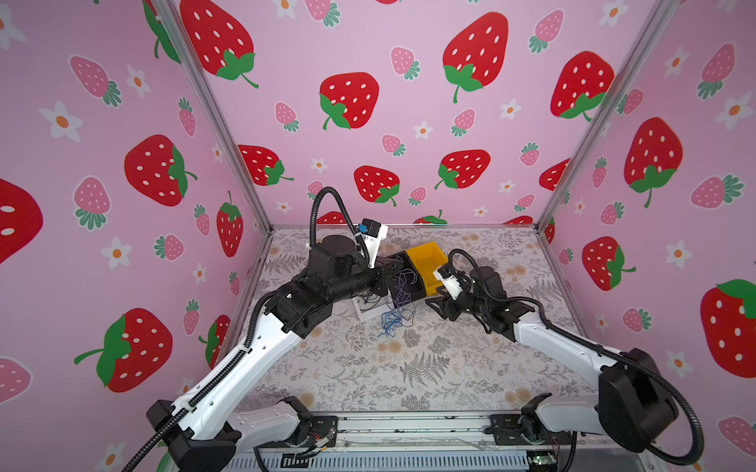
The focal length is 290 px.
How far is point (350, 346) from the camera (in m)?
0.904
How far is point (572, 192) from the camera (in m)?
1.086
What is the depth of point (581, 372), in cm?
48.8
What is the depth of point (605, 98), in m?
0.869
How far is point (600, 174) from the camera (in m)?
0.931
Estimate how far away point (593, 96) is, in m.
0.872
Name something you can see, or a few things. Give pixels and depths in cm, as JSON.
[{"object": "purple thin cable", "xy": [392, 277], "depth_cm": 61.6}]
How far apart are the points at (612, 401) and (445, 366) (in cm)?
47.8
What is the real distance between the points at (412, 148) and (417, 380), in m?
0.758
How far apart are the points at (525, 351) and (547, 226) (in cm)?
60.5
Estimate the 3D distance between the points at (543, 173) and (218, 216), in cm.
115.7
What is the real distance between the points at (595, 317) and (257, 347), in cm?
101.7
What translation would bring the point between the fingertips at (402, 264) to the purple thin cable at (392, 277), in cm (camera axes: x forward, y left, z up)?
-2.9, 2.2, -2.8
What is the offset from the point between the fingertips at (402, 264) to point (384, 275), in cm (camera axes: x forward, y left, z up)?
-9.8, 3.8, -1.7
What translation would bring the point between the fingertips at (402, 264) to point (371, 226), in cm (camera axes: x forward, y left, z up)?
-9.9, 6.3, 7.6
